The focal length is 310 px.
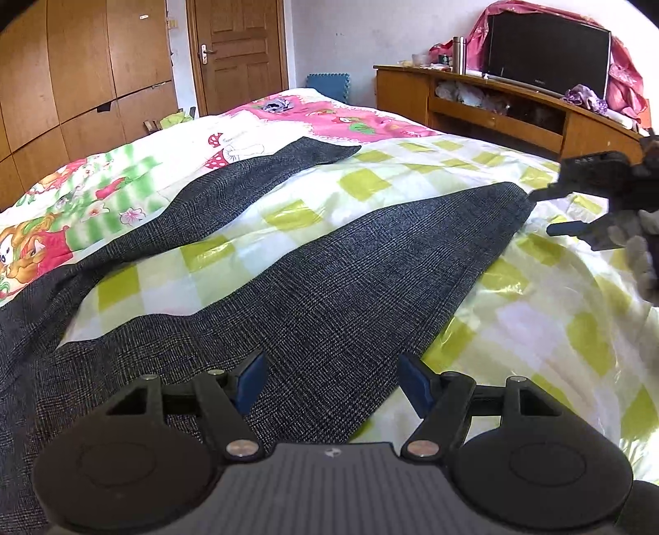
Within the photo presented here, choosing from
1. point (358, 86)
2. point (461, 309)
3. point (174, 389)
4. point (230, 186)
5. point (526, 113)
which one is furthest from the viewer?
point (358, 86)

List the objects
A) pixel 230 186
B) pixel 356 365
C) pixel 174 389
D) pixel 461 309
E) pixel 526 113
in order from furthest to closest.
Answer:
pixel 526 113, pixel 230 186, pixel 461 309, pixel 356 365, pixel 174 389

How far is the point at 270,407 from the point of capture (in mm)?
162

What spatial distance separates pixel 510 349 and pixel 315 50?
2.791 m

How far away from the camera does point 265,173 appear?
41.8 cm

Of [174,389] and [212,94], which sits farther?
[212,94]

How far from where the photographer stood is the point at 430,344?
0.208 m

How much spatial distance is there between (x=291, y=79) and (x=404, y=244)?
9.633 ft

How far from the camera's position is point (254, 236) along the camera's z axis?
12.94 inches

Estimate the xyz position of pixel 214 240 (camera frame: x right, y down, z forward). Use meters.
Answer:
(-0.132, -0.048, 0.325)

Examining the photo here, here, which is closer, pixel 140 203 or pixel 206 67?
pixel 140 203

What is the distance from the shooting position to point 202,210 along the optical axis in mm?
344

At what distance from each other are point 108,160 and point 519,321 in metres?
0.996

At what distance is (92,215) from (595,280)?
72.6 centimetres

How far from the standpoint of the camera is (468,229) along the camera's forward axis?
30.8 centimetres

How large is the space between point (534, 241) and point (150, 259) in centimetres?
45.7

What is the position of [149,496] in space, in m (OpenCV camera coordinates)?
(-0.034, 0.039, 0.039)

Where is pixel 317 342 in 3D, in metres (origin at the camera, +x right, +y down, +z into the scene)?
(-0.010, 0.039, 0.198)

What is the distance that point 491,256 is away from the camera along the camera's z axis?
281 millimetres

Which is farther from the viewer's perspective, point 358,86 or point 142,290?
point 358,86

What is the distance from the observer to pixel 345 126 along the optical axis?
2.312 ft

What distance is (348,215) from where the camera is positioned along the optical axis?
34.7 cm

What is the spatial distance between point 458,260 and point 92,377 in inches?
12.98
